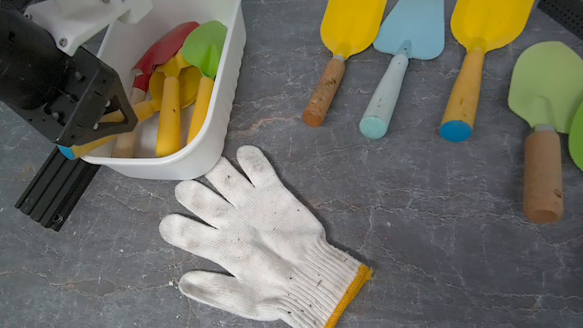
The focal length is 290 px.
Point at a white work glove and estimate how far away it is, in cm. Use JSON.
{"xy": [295, 281], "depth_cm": 26.7}
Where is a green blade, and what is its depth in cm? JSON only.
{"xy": [551, 83], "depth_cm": 28.8}
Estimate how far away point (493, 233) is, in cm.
25.8
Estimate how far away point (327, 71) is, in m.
0.325
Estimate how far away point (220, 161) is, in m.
0.327
